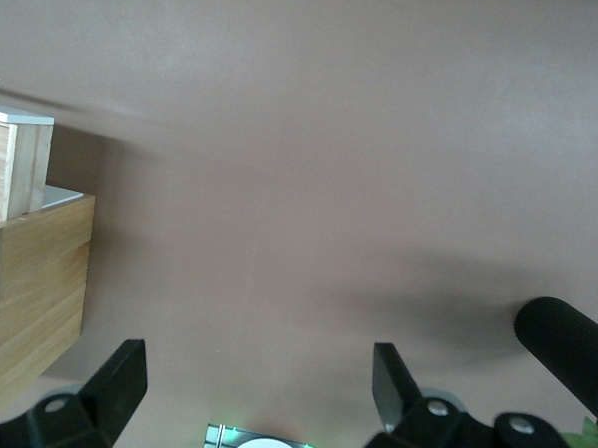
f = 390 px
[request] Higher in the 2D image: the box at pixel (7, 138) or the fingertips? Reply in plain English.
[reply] In the 2D image, the box at pixel (7, 138) appears higher than the fingertips.
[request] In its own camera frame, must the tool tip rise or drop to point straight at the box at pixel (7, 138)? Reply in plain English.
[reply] Up, toward the box at pixel (7, 138).
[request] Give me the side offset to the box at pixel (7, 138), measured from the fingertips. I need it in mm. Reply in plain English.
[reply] Estimate: 291 millimetres to the left.
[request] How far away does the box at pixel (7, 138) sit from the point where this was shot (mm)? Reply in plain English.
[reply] Close to 416 millimetres.
